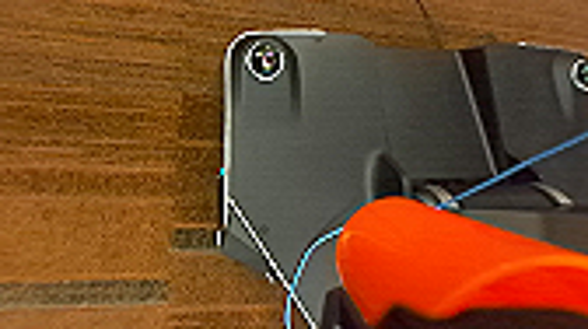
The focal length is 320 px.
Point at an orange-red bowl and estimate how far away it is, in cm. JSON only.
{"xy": [456, 264], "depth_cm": 10.5}
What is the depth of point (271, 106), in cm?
44.3
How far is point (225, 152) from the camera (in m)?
0.42
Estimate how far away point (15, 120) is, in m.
0.62
